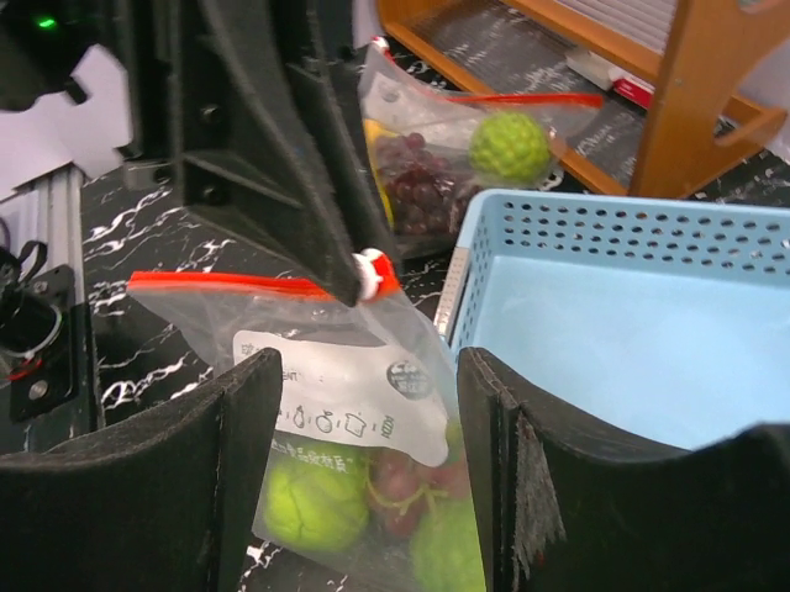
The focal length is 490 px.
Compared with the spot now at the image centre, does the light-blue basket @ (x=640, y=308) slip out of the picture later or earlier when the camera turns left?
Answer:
earlier
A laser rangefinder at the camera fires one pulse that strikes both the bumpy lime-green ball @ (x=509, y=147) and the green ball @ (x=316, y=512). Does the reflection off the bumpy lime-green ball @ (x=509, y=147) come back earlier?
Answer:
no
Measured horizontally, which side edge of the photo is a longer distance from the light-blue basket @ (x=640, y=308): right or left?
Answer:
left
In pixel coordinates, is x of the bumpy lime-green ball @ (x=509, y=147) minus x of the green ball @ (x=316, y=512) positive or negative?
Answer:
positive
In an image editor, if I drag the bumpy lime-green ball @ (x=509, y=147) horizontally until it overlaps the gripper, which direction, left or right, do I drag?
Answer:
left
